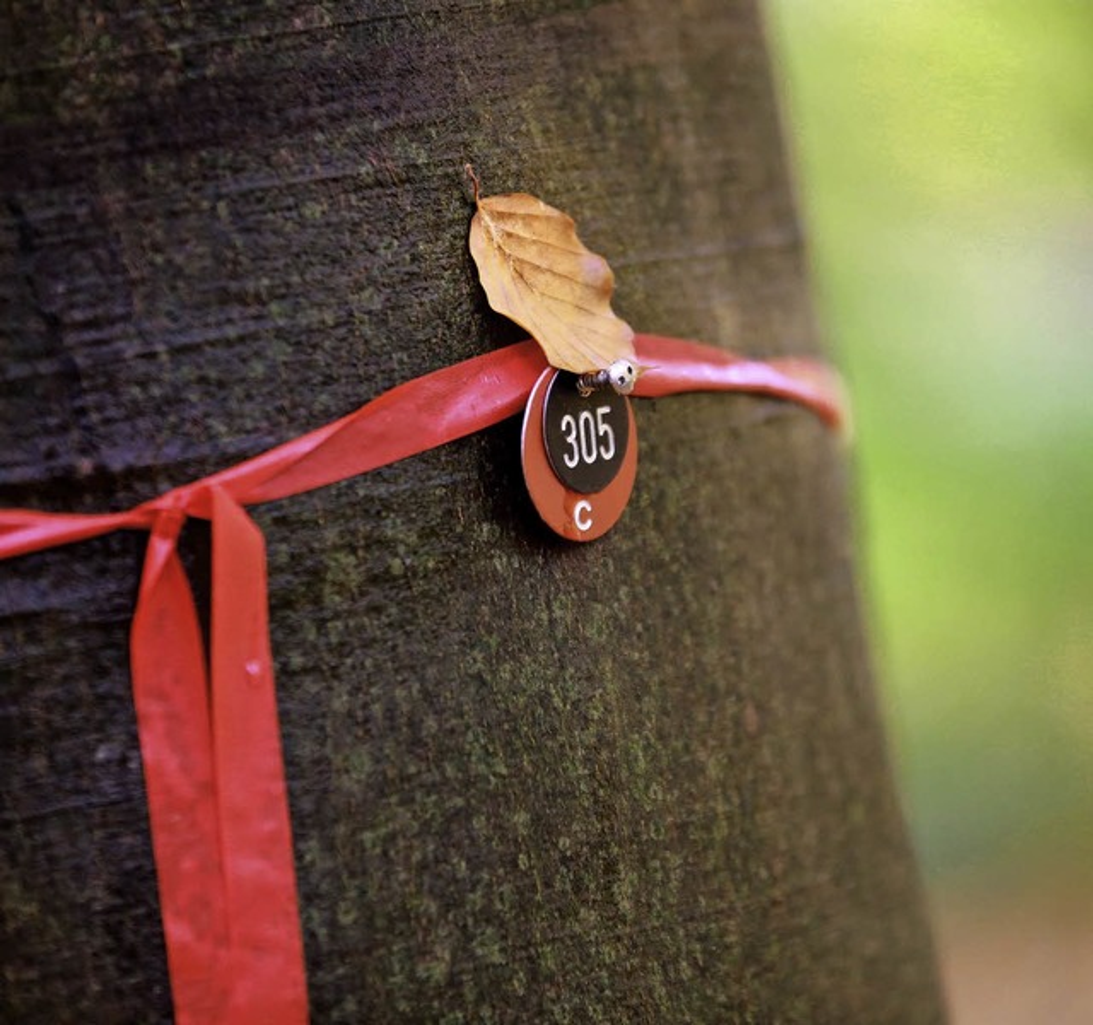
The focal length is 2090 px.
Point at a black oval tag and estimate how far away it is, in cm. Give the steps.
Location: (584, 434)
Opposite edges: (571, 374), (596, 491)
Size in pixels = √((596 − 571)² + (491 − 374)²) = 120 px
Physical size ≈ 3.5 cm
Depth = focal length × physical size ÷ size in pixels = 2090 × 3.5 ÷ 120 = 61.0 cm
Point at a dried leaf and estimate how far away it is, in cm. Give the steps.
Location: (549, 282)
Opposite edges: (472, 173), (612, 363)
Size in pixels = √((612 − 472)² + (363 − 173)²) = 236 px
Physical size ≈ 6.9 cm
Depth = focal length × physical size ÷ size in pixels = 2090 × 6.9 ÷ 236 = 61.1 cm
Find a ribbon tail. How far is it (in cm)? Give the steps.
Location: (253, 779)
Opposite edges: (217, 487), (268, 1020)
Size in pixels = √((268 − 217)² + (1020 − 487)²) = 535 px
Physical size ≈ 14.9 cm
Depth = focal length × physical size ÷ size in pixels = 2090 × 14.9 ÷ 535 = 58.2 cm
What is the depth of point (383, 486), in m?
0.596
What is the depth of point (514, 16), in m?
0.619
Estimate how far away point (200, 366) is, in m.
0.584
